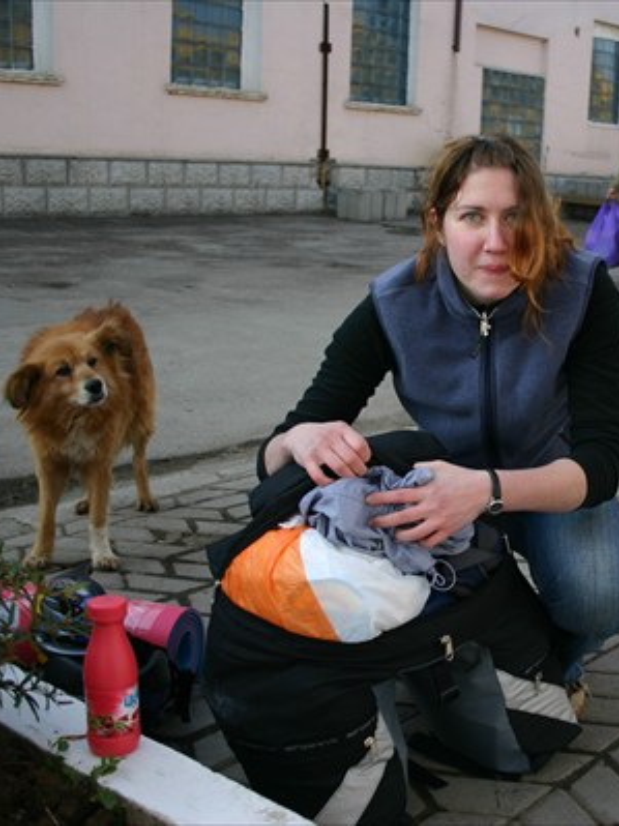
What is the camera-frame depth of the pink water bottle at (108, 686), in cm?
236.5
